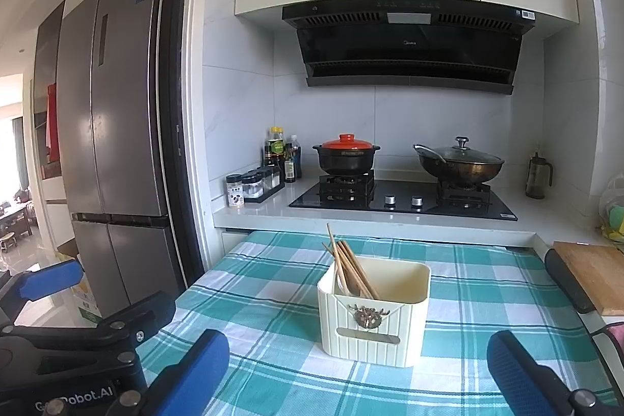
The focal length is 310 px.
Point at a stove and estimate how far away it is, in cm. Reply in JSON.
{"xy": [361, 192], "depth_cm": 112.5}
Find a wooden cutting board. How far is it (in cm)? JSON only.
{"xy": [616, 287], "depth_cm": 48.0}
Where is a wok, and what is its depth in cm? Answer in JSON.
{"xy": [460, 165], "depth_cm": 96.4}
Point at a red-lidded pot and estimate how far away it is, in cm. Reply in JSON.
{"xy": [346, 156], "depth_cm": 108.7}
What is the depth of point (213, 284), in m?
0.680
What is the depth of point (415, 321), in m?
0.422
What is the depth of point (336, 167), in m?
1.118
